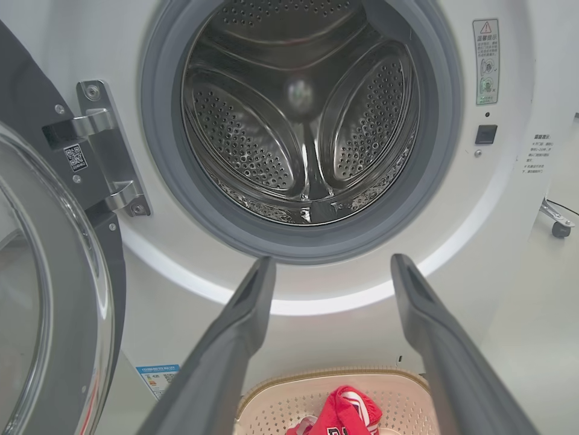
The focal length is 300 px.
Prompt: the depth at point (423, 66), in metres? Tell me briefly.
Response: About 0.279 meters from the camera.

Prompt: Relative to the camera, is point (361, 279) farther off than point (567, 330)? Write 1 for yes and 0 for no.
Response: 0

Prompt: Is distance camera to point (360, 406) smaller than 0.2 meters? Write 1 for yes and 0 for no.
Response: 0

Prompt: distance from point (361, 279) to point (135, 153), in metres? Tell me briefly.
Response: The distance is about 0.300 meters.

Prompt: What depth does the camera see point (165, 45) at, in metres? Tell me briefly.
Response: 0.270 meters.

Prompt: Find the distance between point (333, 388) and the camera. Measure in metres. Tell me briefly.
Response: The depth is 0.401 meters.

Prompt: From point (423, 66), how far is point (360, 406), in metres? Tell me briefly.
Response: Straight line: 0.432 meters.

